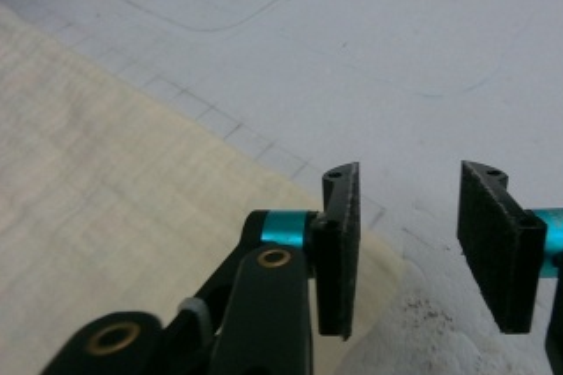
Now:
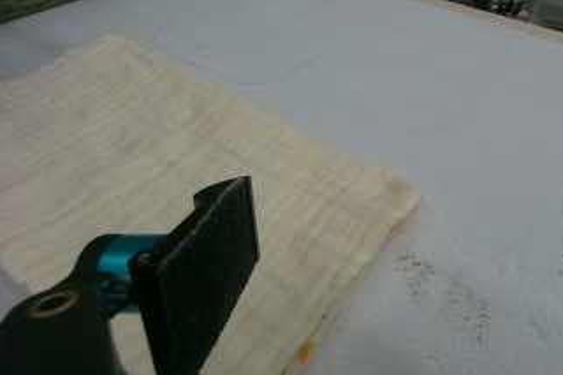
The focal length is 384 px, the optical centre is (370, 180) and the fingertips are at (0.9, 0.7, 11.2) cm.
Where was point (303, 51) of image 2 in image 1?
out of view
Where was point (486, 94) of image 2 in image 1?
[529, 33]
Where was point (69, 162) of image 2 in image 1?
out of view
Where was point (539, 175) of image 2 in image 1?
out of view
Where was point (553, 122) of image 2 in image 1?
out of view
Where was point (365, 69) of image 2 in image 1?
[362, 1]
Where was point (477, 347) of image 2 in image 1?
out of view
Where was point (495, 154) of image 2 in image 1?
[542, 129]
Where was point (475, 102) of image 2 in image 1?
[514, 48]
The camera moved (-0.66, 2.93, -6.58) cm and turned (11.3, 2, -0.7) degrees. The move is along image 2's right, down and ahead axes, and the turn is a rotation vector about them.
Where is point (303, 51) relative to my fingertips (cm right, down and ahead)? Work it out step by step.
Match in image 1: out of view, so can't triangulate
Estimated depth ≈ 32.6 cm
Right of the camera = (x - centre x) × depth / focal length = (303 - 370) × 32.6 / 384 = -5.7 cm
Down from the camera = (y - centre y) × depth / focal length = (51 - 180) × 32.6 / 384 = -11.0 cm
Offset = (right, down, depth) - fingertips = (-5.7, -11.0, 32.6) - (0.9, 0.7, 11.2) = (-6.6, -11.7, 21.4) cm
If I closed now, would that point be between the fingertips? no
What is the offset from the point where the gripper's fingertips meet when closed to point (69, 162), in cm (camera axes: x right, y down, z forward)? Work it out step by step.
Match in image 1: out of view, so can't triangulate
Estimated depth ≈ 22.3 cm
Right of the camera ≈ -17.7 cm
Down from the camera ≈ -1.1 cm
Offset = (right, down, depth) - fingertips = (-17.7, -1.1, 22.3) - (0.9, 0.7, 11.2) = (-18.6, -1.8, 11.1) cm
If I closed now, would that point be between the fingertips? no
